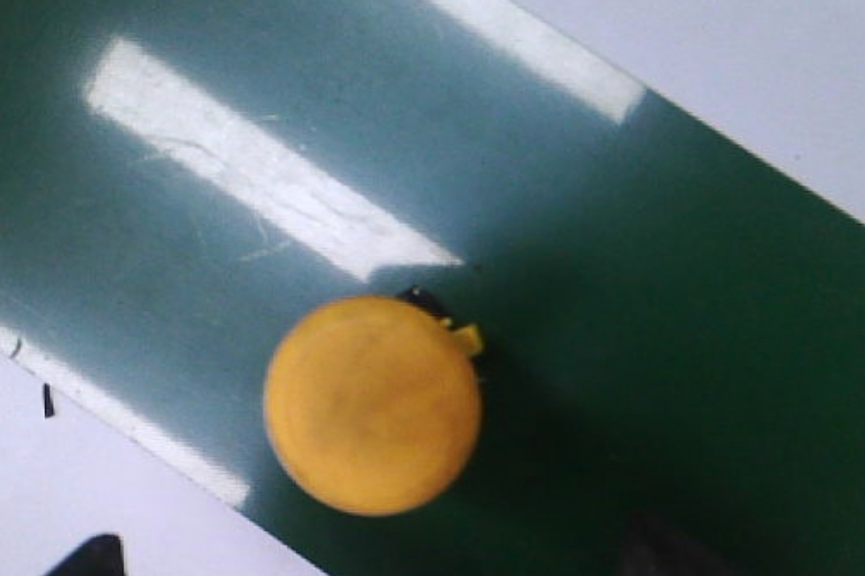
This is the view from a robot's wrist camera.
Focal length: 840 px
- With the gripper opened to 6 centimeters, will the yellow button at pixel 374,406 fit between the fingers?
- Yep
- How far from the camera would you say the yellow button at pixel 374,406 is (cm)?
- The depth of the yellow button at pixel 374,406 is 14.7 centimeters.
